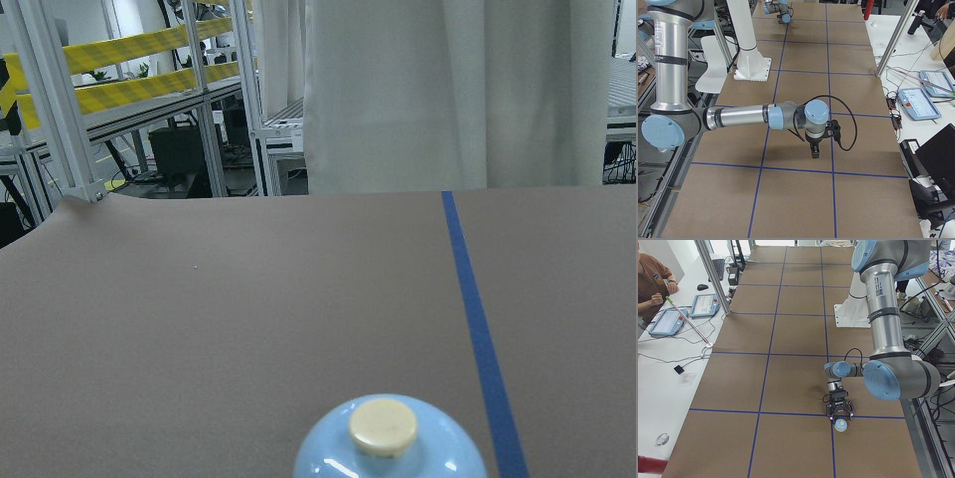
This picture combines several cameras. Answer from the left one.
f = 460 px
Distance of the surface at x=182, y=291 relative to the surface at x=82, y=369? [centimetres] 8.9 centimetres
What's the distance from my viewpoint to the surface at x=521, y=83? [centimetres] The camera is 92.6 centimetres from the surface at x=521, y=83.
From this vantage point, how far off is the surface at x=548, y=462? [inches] 6.9 inches or so.
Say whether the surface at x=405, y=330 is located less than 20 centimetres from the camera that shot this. Nope.
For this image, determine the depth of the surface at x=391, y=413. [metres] 0.167 metres or so.
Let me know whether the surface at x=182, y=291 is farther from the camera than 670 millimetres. Nope.
